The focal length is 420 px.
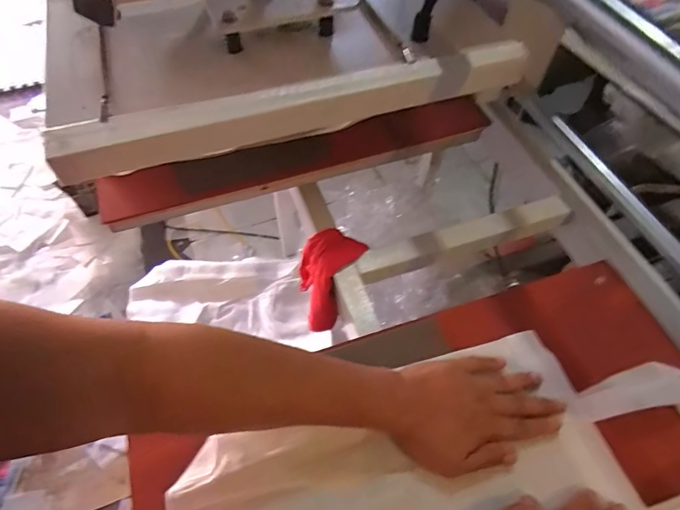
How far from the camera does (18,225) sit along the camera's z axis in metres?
1.666

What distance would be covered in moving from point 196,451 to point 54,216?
1681 millimetres

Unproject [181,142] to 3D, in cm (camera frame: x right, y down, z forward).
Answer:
(-19.1, -13.3, 50.5)

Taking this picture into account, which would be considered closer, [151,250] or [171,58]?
[171,58]

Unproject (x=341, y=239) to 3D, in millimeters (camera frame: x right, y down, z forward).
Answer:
(1, -23, 665)

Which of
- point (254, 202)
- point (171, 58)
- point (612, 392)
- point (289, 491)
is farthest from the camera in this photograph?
point (254, 202)

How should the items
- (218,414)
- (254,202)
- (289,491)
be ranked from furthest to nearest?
(254,202), (289,491), (218,414)

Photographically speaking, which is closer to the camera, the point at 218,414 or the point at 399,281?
the point at 218,414

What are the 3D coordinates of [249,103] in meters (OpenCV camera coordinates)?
(-0.109, -0.180, 0.511)

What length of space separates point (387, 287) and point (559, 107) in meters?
1.653

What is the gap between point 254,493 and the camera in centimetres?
37.0

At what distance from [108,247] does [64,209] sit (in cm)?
26.0

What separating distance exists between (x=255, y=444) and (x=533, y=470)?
266mm

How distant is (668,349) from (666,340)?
1.2 cm

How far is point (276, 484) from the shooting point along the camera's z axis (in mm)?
375

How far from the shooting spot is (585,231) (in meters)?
1.051

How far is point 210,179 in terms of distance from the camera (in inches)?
27.13

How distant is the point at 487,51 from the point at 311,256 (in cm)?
37.4

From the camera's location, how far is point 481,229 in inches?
27.07

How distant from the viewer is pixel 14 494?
3.746 feet

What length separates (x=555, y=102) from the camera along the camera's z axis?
205.7 centimetres

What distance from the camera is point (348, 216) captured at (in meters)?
0.946

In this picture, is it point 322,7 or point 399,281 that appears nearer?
point 322,7
